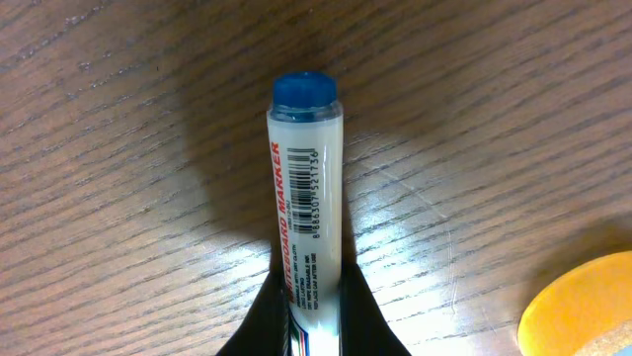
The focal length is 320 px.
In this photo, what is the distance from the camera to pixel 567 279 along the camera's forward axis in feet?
0.309

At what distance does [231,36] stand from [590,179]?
95mm

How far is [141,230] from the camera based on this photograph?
9.1 cm

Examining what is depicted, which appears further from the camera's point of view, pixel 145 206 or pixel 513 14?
pixel 145 206

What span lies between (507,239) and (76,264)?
0.127 meters

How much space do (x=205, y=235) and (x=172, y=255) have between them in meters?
0.013

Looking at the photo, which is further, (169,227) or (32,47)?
(169,227)

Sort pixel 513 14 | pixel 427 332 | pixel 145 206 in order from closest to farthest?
pixel 513 14
pixel 145 206
pixel 427 332

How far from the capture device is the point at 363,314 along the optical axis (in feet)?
0.212

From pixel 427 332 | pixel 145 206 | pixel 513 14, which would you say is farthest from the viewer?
pixel 427 332

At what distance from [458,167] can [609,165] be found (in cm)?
3.8

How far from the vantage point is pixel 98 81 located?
0.073 metres

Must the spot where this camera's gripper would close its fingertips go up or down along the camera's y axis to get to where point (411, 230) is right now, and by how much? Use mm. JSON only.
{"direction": "up", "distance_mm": 20}

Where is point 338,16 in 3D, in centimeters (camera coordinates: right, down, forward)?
(0.5, -3.3, 6.7)

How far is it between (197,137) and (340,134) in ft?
0.115

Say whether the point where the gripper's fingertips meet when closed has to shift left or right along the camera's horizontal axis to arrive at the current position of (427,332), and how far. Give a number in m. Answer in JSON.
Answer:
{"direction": "right", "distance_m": 0.039}

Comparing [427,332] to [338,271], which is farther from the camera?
[427,332]

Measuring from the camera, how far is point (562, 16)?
0.066 metres

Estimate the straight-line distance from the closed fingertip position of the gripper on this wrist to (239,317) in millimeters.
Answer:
29

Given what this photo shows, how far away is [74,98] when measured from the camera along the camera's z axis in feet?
0.244

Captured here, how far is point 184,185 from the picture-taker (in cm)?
8.4

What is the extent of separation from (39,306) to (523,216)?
0.497 ft

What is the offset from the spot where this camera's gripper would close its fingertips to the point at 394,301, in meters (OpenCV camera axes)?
(0.026, 0.005, 0.006)

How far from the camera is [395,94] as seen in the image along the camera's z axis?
0.073 meters

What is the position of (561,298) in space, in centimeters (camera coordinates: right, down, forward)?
(7.3, 3.6, 9.3)

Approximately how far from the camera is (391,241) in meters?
0.091

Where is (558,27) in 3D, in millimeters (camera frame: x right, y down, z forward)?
(52, -32, 67)
